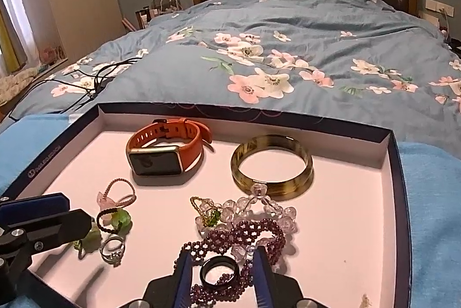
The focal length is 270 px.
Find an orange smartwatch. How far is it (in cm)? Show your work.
Location: (162, 159)
Opposite edges: (126, 149), (203, 145)
Apparent size = √((203 - 126)² + (149 - 145)²) = 77 px
True size ≈ 6.2 cm
Distance from the camera = focal length · true size / apparent size = 270 · 6.2 / 77 = 21.7 cm
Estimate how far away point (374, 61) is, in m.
0.636
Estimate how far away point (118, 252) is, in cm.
16.6
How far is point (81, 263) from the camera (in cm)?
16.4
